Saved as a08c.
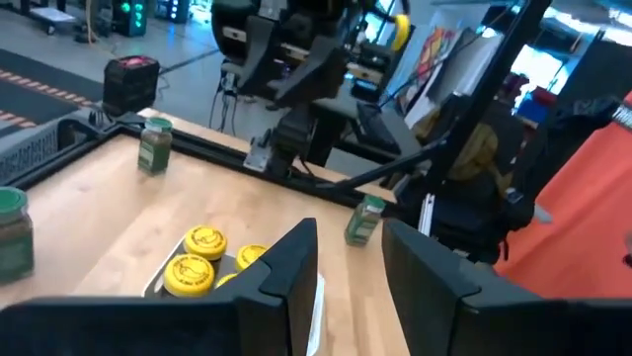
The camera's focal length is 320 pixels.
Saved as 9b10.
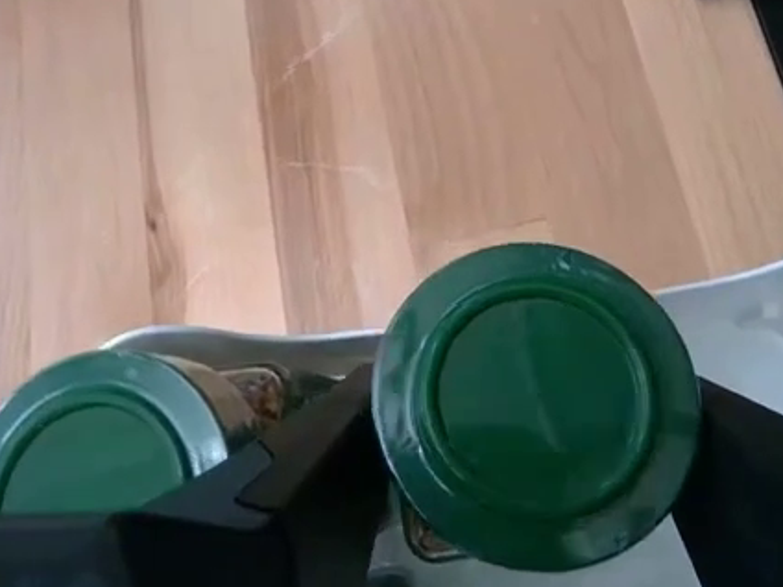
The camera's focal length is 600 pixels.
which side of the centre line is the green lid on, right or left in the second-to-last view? left
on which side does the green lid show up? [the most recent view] right
